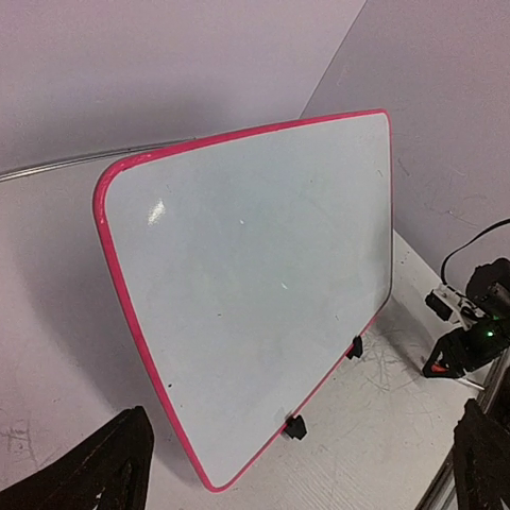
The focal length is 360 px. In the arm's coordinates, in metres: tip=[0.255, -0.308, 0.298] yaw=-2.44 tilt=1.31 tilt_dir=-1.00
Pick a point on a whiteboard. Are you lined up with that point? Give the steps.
Whiteboard: at (245, 239)
Going straight down, the gripper lands at: (167, 506)
Gap right in the picture ≈ -0.008 m (measured in the arm's xy plane; from this camera angle, the point appears right of the landing spot)
Gap up in the picture ≈ 0.169 m
Picture right, in the arm's axes = (cos(yaw), sin(yaw)) = (cos(-2.44), sin(-2.44)) = (-0.764, -0.645)
Picture up, in the arm's axes = (-sin(yaw), cos(yaw)) = (0.645, -0.764)
Move = gap right · picture right + gap up · picture up = -0.008 · (-0.764, -0.645) + 0.169 · (0.645, -0.764) = (0.115, -0.124) m
New position = tip + move = (0.255, -0.308) + (0.115, -0.124) = (0.370, -0.432) m
Distance to move = √(0.115² + (-0.124)²) = 0.169 m
Lined up (within 0.02 m)? 0.169 ≥ 0.02, so no
